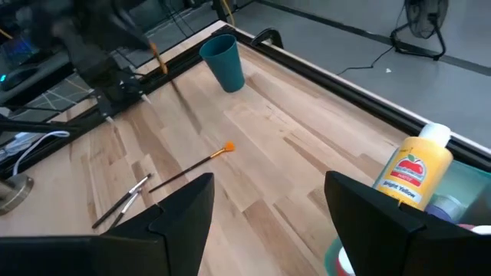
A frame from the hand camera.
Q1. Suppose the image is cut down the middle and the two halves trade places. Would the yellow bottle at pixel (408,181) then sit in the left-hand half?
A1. Yes.

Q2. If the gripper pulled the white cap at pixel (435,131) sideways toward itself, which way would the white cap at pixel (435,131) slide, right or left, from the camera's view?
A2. Left.

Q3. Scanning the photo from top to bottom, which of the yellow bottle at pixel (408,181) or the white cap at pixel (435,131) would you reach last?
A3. The yellow bottle.

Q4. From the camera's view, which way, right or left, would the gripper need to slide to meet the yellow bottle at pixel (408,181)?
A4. Right.

